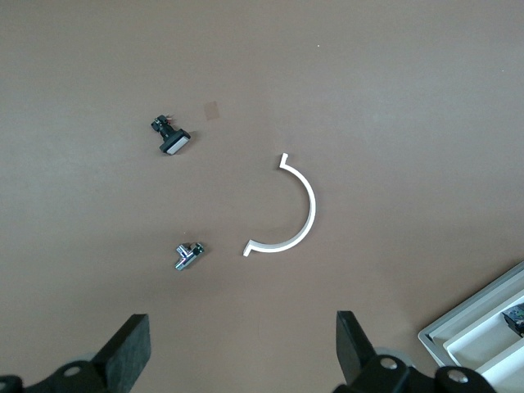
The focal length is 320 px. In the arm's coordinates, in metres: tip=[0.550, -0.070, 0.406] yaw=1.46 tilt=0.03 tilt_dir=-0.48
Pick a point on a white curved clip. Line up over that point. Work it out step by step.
White curved clip: pixel (260, 247)
Going straight down, the gripper lands at: (261, 206)
Gap right in the picture ≈ -0.004 m
Gap up in the picture ≈ -0.074 m
Picture right, in the arm's axes = (cos(yaw), sin(yaw)) = (cos(1.46), sin(1.46)) = (0.111, 0.994)
Picture up, in the arm's axes = (-sin(yaw), cos(yaw)) = (-0.994, 0.111)
Move = gap right * picture right + gap up * picture up = -0.004 * (0.111, 0.994) + (-0.074) * (-0.994, 0.111) = (0.073, -0.012) m
New position = tip + move = (0.550, -0.070) + (0.073, -0.012) = (0.623, -0.082) m
Distance to move = sqrt(0.073^2 + (-0.012)^2) = 0.074 m
Lined up before the move (within 0.02 m)? 0.074 >= 0.02, so no
